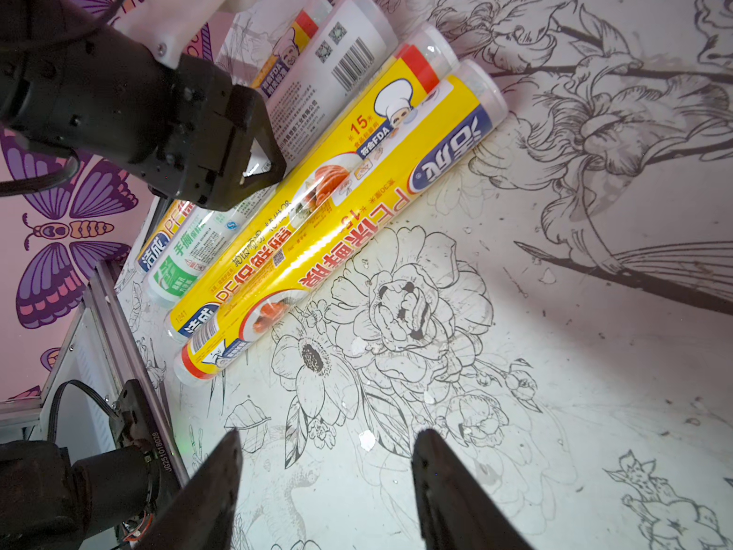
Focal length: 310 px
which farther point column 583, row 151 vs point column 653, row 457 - point column 583, row 151
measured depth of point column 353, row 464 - 21.8 cm
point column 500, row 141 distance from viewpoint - 19.9 cm
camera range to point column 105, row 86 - 11.5 cm
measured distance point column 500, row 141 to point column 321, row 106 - 11.8 cm
